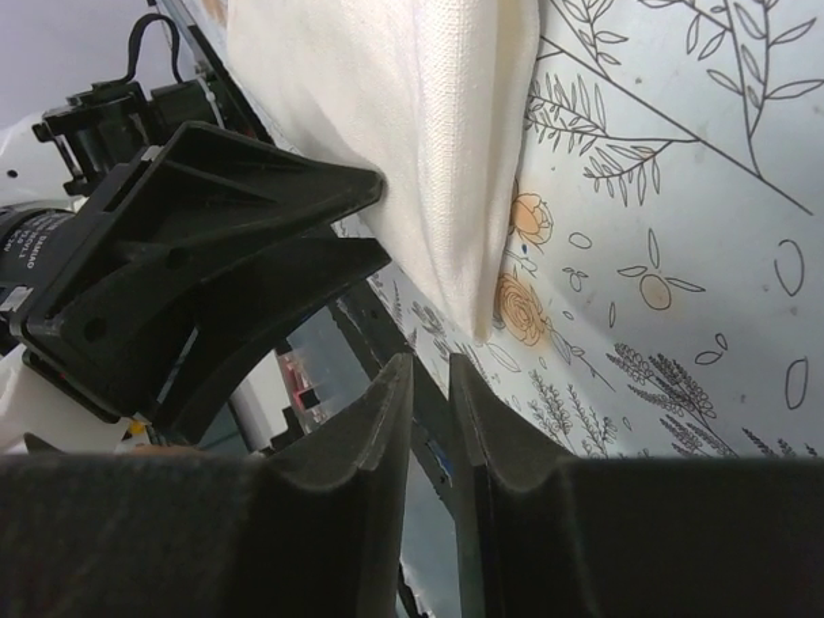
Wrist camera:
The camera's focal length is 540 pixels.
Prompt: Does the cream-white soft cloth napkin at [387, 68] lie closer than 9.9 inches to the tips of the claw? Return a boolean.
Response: True

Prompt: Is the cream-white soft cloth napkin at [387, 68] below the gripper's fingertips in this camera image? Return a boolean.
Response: False

